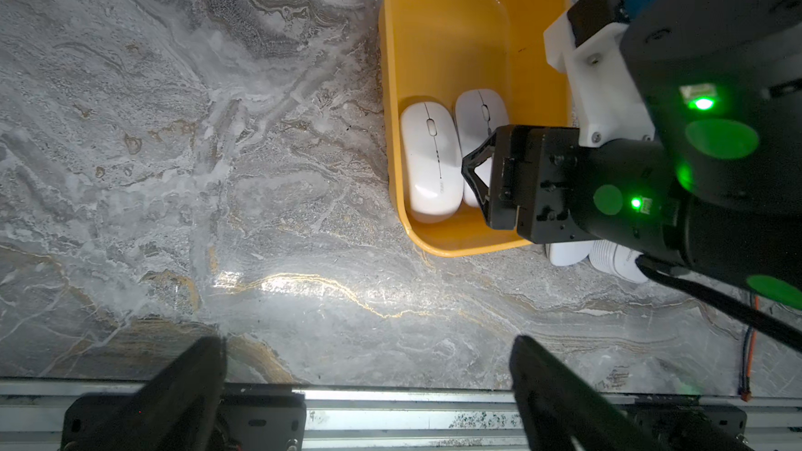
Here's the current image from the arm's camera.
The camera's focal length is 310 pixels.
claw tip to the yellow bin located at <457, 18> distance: 12.2 in
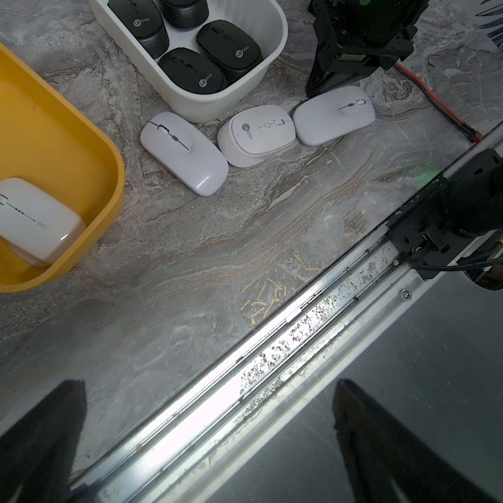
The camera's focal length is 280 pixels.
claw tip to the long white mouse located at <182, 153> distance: 10.5 in
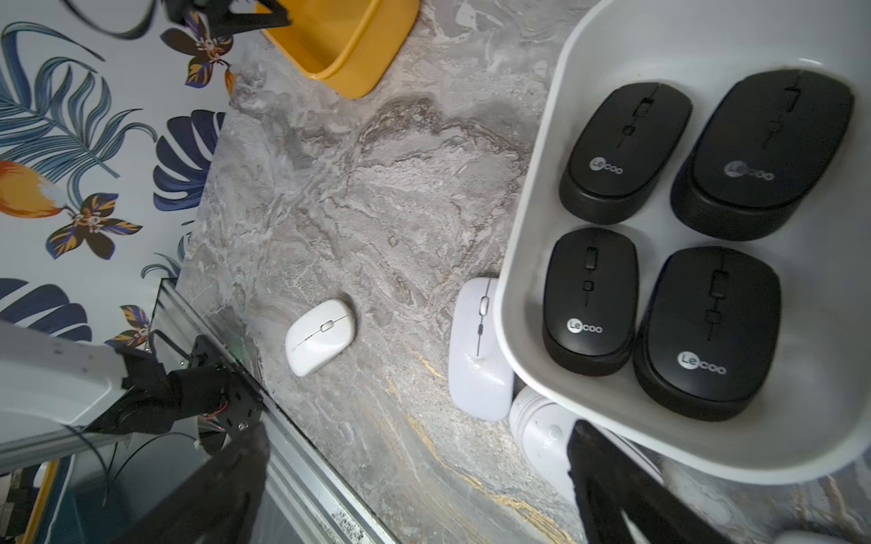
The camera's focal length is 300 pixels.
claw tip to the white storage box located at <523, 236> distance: 5.8 in
